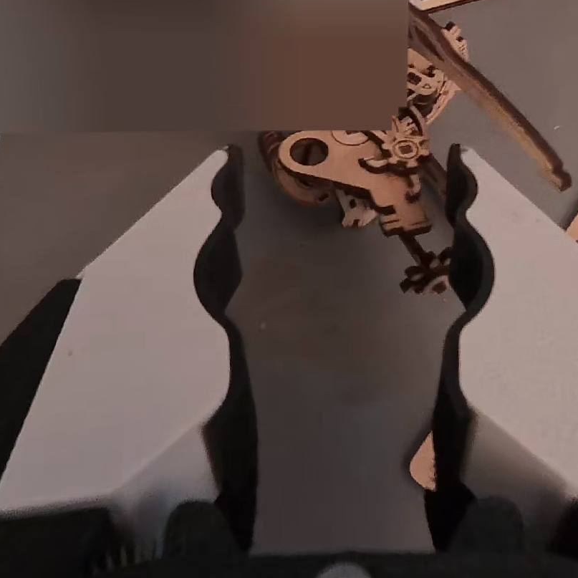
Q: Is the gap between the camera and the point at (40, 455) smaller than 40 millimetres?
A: No.
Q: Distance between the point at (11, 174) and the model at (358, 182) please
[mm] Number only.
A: 180
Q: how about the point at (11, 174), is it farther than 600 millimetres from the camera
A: No.
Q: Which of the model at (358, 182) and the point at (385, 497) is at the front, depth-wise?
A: model at (358, 182)
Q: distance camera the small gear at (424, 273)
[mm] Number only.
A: 147
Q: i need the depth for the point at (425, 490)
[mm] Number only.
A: 168
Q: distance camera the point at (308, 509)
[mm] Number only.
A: 176
